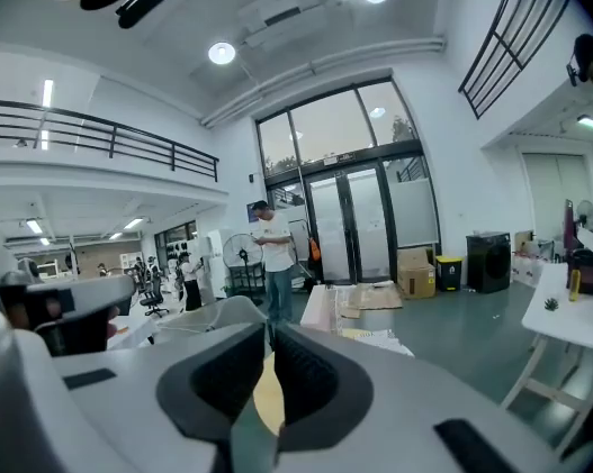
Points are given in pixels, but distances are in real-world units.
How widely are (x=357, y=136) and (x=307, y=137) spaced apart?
1.055 meters

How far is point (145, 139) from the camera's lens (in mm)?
2192

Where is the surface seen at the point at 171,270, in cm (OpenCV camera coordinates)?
(-403.6, 109.0, 457.9)

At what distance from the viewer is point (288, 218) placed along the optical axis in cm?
372.3

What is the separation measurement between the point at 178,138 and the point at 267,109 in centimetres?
216.2

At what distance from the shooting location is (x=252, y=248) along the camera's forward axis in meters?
3.206

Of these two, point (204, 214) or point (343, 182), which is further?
point (204, 214)

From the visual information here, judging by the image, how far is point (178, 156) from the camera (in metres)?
2.880

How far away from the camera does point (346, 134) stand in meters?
3.204

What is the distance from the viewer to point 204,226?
4.179 metres

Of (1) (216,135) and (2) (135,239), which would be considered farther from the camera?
(2) (135,239)

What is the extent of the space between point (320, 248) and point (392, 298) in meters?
1.643

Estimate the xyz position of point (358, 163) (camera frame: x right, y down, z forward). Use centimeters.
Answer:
(121.9, -141.6, 312.9)

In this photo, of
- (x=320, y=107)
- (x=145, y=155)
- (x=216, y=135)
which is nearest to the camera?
(x=145, y=155)

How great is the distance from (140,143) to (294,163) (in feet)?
10.284

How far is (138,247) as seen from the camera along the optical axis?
4.880 meters

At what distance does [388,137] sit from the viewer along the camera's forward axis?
2.917 meters

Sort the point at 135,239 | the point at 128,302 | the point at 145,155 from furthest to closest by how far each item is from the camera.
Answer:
the point at 135,239 → the point at 145,155 → the point at 128,302

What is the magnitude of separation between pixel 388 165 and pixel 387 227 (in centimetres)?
117.6

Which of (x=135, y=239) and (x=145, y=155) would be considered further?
(x=135, y=239)

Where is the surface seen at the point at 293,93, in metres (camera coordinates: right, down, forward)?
(0.007, -3.155, 3.143)

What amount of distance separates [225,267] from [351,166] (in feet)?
10.986

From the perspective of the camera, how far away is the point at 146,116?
220.0 centimetres
